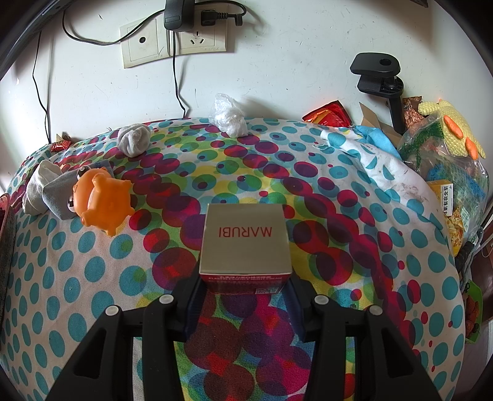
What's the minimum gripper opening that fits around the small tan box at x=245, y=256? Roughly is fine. Close to 4 cm.
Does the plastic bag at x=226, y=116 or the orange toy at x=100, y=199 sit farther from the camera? The plastic bag is the more distant one.
